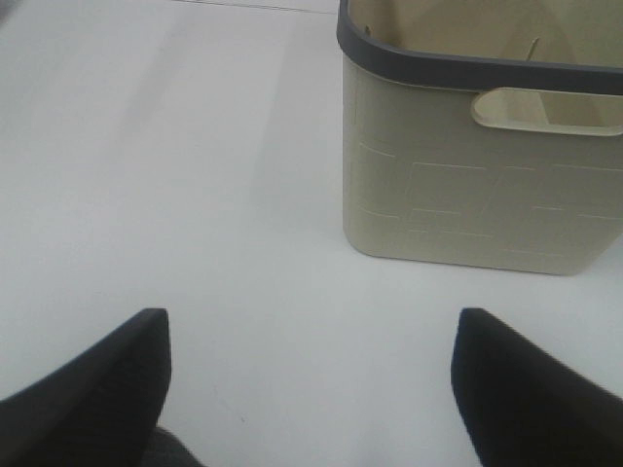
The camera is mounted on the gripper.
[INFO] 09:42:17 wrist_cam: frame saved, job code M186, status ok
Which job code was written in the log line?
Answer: M186
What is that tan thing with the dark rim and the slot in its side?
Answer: an open plastic bin
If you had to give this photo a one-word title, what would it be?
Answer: Container
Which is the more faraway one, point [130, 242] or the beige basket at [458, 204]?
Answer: point [130, 242]
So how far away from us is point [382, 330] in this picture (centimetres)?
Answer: 37.2
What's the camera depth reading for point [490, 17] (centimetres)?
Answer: 52.1
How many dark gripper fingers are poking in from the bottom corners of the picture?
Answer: two
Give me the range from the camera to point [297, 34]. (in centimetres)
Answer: 62.4
